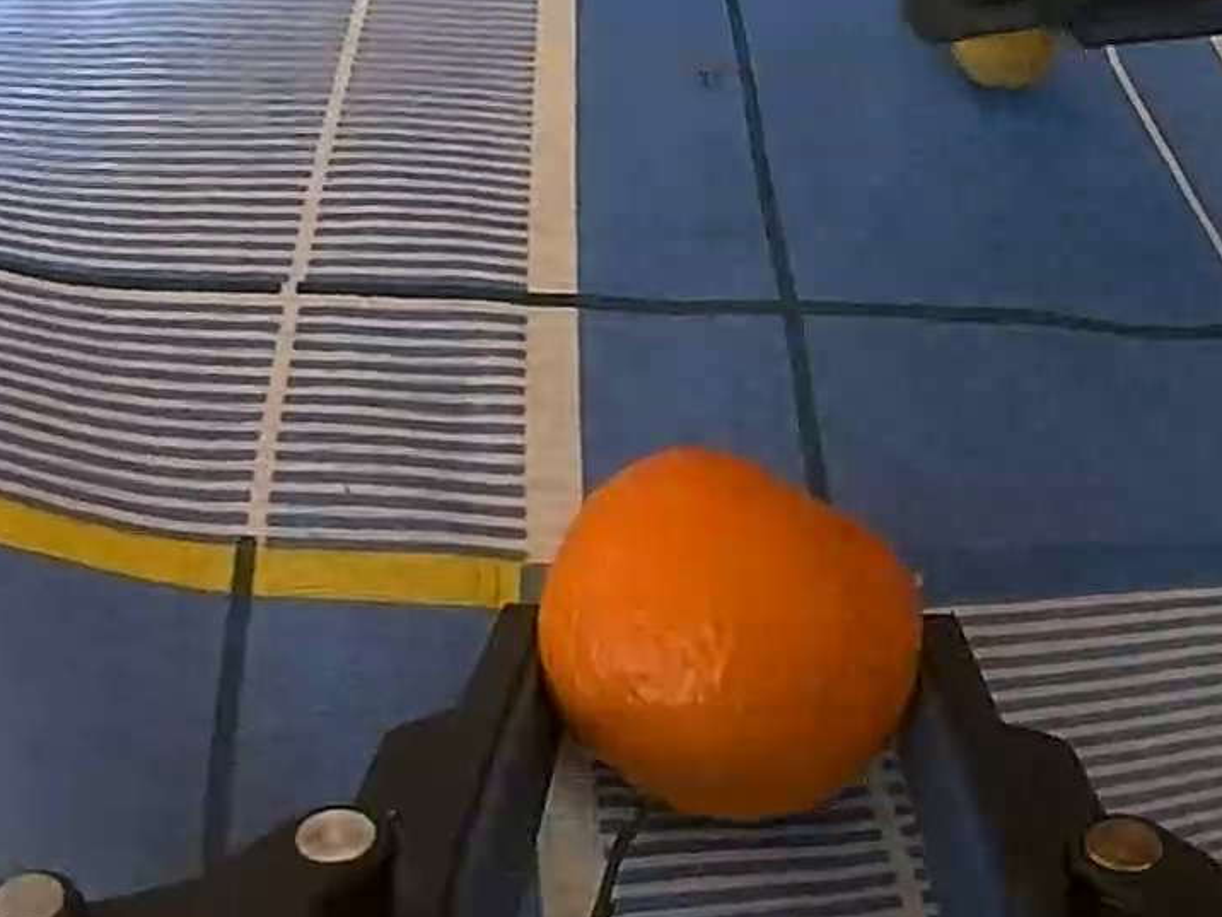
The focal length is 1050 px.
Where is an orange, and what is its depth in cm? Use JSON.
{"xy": [727, 627], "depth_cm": 9.9}
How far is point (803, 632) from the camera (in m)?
0.100
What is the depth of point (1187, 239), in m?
0.197
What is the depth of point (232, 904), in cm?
6.8
